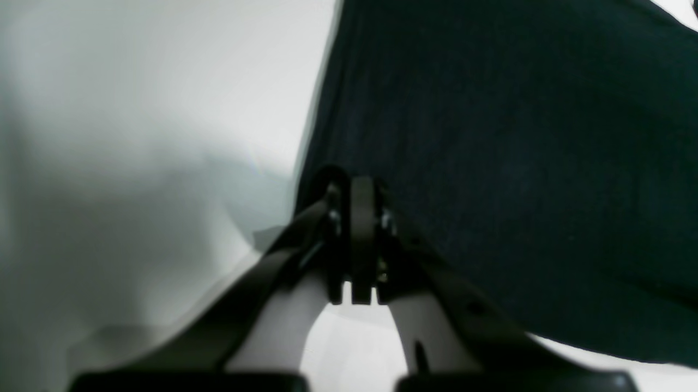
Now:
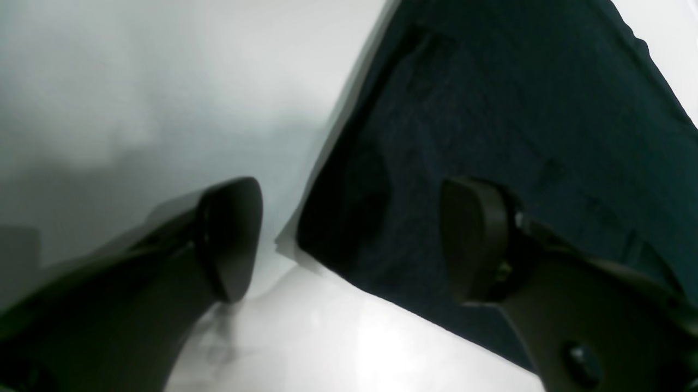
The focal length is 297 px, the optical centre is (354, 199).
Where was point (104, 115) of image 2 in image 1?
[171, 183]
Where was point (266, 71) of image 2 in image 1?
[251, 127]
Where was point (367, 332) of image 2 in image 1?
hidden
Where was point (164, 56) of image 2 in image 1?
[193, 140]
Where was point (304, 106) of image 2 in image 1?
[281, 141]
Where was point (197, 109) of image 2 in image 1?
[217, 164]
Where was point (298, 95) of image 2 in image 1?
[275, 134]
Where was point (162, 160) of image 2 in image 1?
[205, 199]
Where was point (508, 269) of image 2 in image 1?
on the gripper
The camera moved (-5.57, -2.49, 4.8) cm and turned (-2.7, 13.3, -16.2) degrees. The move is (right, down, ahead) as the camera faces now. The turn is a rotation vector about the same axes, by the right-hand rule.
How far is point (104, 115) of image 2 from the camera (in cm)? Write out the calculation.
Match in image 1: (171, 183)
Lens distortion: small
Without the rotation = (171, 183) rotated by (2.7, -13.3, 16.2) degrees = (74, 92)
Shift in x = 74 - 104 = -30 px
Pixels from centre = 74 - 354 = -280 px
Depth = (focal length * move right - pixels from centre * move ahead) / shift = (297 * (-5.57) - (-280) * 4.8) / (-30) = (-1654.29 - (-1344)) / (-30) = -310.29 / (-30) = 10.3 cm
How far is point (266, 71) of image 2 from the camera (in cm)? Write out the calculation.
Match in image 1: (251, 127)
Lens distortion: small
Without the rotation = (251, 127) rotated by (2.7, -13.3, 16.2) degrees = (195, 64)
Shift in x = 195 - 266 = -71 px
Pixels from centre = 195 - 354 = -159 px
Depth = (focal length * move right - pixels from centre * move ahead) / shift = (297 * (-5.57) - (-159) * 4.8) / (-71) = (-1654.29 - (-763.2)) / (-71) = -891.09 / (-71) = 12.6 cm
